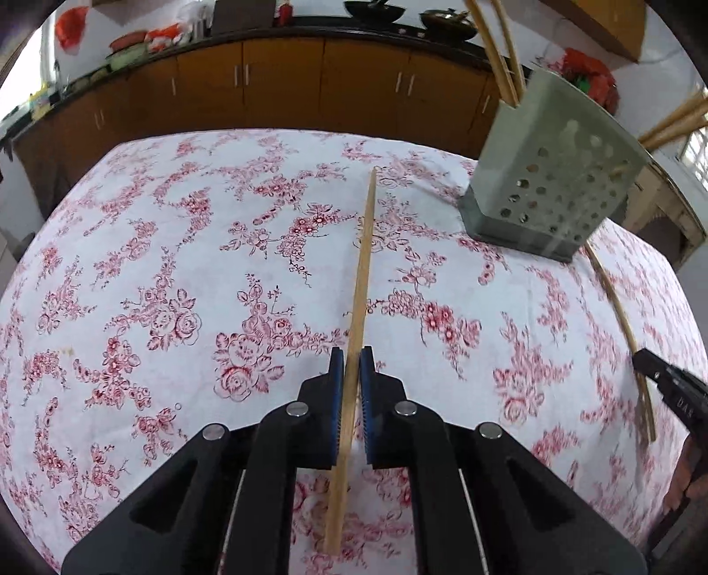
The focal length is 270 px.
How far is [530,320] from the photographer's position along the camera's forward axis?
0.161 metres

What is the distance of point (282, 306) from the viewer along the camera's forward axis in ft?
0.477

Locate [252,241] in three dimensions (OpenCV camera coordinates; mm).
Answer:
(-67, -31, 170)

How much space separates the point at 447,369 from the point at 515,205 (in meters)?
0.133

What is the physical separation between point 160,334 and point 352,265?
12.3cm

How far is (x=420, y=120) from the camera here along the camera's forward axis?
3.738 ft

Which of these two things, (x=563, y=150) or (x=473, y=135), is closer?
(x=563, y=150)

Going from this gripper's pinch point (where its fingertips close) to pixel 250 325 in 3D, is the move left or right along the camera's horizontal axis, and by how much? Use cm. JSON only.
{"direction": "left", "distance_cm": 5.4}

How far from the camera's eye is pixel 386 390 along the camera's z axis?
0.275 feet

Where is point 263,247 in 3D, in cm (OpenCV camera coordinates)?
(-5.8, -2.6, 16.9)

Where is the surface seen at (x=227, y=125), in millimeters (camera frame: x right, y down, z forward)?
(-667, -859, 1154)

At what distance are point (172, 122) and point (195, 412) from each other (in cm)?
167.7

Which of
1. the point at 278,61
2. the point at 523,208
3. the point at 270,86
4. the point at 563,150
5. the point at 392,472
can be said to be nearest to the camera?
the point at 392,472

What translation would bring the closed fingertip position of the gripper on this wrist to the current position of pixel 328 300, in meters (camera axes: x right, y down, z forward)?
(-0.013, -0.028, 0.021)

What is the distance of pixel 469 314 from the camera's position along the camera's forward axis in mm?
158

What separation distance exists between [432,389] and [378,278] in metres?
0.073

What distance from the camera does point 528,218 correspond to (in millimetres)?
180

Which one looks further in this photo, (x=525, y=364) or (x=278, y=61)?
(x=278, y=61)

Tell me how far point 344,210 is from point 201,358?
0.141 m

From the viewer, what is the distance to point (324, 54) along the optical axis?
0.875 meters

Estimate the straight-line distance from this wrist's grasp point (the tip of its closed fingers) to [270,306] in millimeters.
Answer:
53

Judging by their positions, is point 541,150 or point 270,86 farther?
point 270,86

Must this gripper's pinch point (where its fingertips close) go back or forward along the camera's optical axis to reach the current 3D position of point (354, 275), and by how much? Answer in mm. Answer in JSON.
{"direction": "forward", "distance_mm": 33}

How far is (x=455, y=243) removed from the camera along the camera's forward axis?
19.5cm

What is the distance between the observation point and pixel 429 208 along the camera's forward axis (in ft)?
0.708

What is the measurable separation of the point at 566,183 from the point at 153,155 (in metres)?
0.416

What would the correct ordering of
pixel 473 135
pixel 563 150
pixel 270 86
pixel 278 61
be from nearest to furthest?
pixel 563 150, pixel 278 61, pixel 270 86, pixel 473 135
